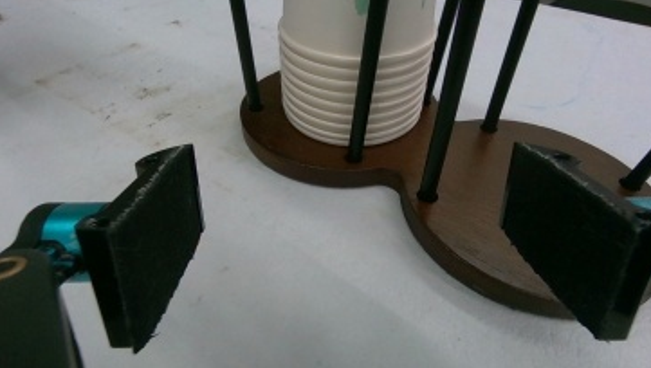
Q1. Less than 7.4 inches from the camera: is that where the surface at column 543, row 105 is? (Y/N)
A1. N

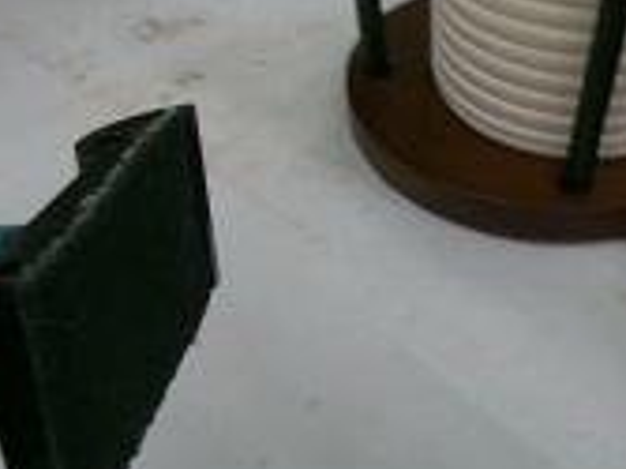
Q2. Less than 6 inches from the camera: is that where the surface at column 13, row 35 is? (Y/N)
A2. N

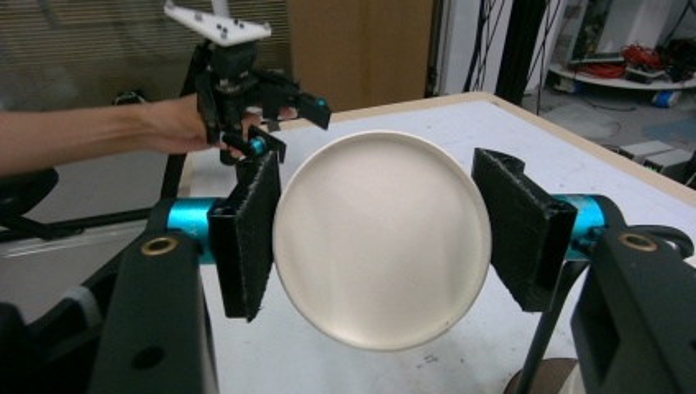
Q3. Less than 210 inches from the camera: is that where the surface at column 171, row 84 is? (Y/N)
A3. Y

